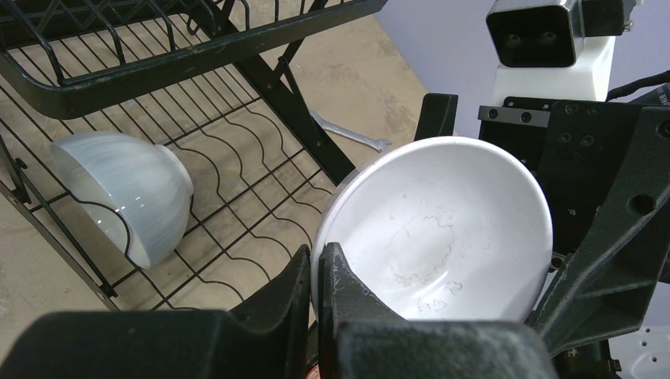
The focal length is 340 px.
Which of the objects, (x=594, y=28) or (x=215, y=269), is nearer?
(x=594, y=28)

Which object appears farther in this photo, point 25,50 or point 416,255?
point 25,50

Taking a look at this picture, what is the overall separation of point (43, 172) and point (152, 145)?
127 millimetres

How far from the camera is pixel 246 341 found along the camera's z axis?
43 mm

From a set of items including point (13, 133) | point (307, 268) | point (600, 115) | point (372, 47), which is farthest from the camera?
point (372, 47)

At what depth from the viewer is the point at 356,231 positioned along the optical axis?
15.0 cm

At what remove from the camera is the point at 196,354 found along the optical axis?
0.03 m

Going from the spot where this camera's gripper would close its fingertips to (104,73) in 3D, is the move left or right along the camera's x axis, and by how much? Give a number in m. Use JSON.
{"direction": "left", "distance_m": 0.078}

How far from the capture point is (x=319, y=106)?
0.54 metres

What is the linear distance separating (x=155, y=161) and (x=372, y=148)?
1.203 ft

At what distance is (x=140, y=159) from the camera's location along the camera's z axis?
24.6 centimetres

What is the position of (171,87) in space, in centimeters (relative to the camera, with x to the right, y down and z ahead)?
(-20.7, -12.9, 41.2)

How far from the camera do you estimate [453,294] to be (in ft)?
0.56

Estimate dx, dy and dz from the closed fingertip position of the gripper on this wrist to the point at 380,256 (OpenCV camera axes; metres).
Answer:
(0.027, 0.005, 0.014)

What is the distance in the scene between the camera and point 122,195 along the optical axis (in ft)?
0.74

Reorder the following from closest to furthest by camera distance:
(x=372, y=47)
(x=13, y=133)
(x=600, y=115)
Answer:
(x=600, y=115) < (x=13, y=133) < (x=372, y=47)

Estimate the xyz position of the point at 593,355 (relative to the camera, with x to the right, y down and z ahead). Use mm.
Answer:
(322, 207, 426)

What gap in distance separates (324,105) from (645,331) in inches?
20.52

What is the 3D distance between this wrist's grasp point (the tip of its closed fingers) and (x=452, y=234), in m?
0.07

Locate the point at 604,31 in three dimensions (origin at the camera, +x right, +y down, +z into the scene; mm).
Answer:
(133, -81, 168)

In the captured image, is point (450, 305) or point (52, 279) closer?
point (450, 305)

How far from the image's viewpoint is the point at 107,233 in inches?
12.51

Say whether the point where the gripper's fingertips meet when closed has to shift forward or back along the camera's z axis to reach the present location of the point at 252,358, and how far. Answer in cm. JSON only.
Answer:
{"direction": "back", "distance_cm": 10.2}

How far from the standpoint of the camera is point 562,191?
0.18m

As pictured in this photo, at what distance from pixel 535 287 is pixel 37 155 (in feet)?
1.35

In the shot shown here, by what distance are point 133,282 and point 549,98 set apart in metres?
0.36

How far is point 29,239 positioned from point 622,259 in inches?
16.37
